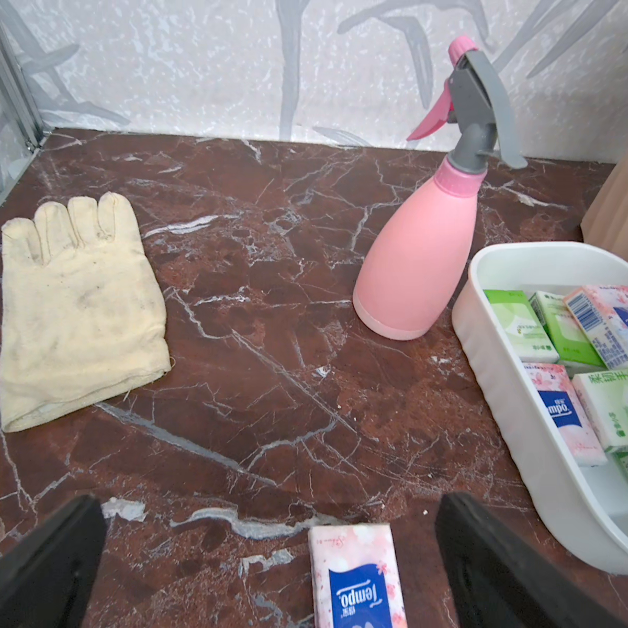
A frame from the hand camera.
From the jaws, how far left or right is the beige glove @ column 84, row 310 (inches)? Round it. left: 7 in
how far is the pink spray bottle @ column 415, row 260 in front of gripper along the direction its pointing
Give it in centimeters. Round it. 20 cm
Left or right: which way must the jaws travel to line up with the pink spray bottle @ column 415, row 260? right
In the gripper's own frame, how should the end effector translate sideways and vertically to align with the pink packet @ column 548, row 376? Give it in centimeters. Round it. right: 23 cm / down: 9 cm
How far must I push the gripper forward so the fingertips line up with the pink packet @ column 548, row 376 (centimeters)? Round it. 17 cm
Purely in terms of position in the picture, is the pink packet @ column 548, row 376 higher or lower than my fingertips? higher
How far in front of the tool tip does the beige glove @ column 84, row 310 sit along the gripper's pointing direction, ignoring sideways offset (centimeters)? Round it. 23 cm
